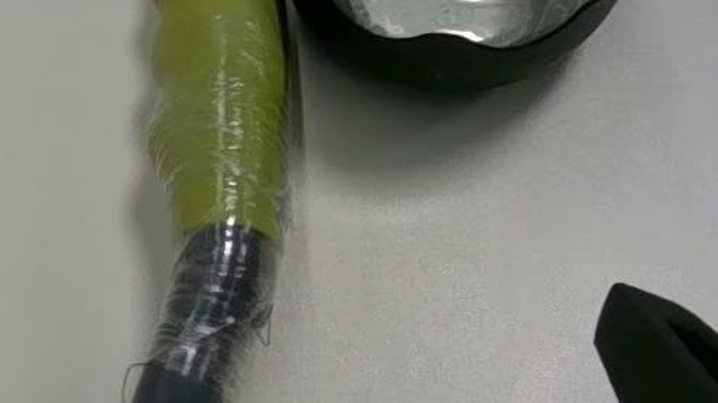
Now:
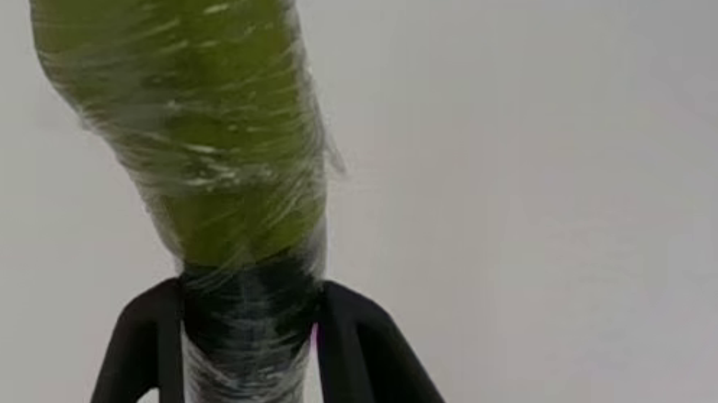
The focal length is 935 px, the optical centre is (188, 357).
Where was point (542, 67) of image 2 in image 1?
out of view
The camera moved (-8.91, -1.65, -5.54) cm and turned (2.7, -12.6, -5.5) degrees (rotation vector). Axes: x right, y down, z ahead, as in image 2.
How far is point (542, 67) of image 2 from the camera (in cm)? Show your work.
Same point in image 1: out of view, so can't triangulate
Depth by eye ≈ 30.2 cm
